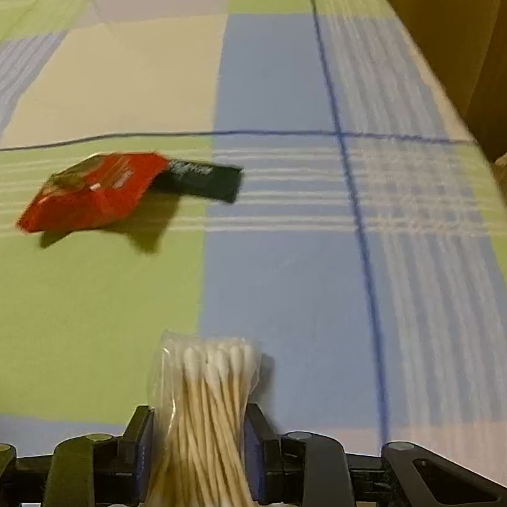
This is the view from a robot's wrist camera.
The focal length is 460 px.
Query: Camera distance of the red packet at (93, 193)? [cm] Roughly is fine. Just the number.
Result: 20
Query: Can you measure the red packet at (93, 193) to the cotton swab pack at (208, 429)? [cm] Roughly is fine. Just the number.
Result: 12
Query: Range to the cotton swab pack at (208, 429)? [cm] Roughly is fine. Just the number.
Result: 13
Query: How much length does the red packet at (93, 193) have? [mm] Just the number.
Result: 79
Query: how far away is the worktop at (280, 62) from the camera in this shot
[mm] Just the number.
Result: 279
